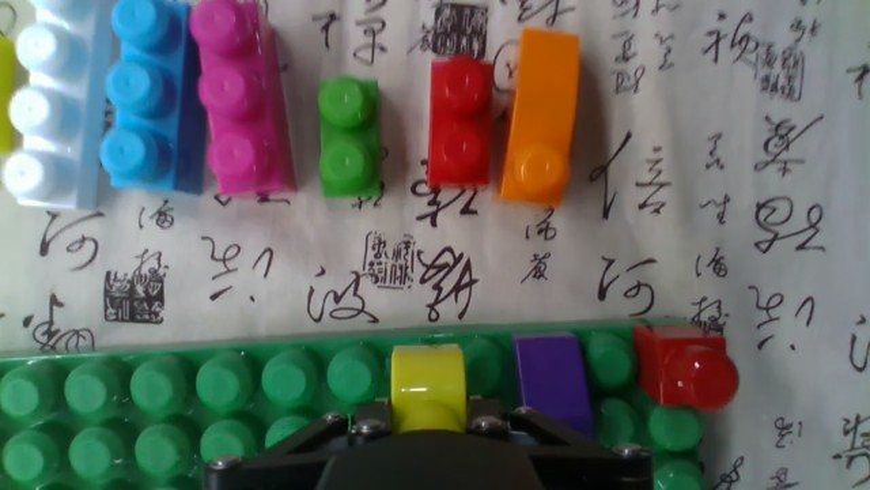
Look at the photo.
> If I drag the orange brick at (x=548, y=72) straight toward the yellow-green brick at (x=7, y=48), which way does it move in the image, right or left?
Left
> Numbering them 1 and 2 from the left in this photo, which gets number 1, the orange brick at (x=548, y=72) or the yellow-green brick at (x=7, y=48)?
The yellow-green brick
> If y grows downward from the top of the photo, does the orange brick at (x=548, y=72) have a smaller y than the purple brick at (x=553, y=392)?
Yes
